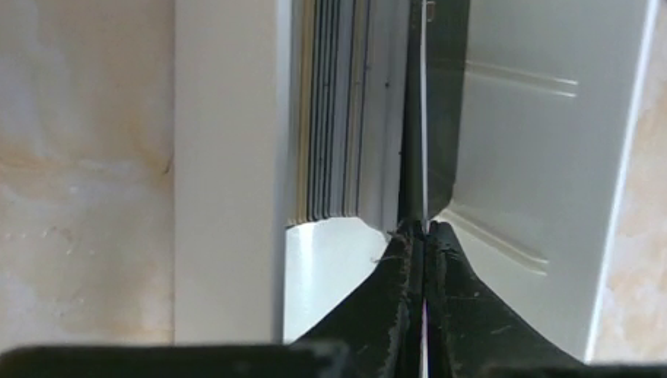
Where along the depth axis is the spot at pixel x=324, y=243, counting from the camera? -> About 218 millimeters
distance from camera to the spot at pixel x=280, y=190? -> About 116 millimeters
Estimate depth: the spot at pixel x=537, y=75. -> About 182 millimeters
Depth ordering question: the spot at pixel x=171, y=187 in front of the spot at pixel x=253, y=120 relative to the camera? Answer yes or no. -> No
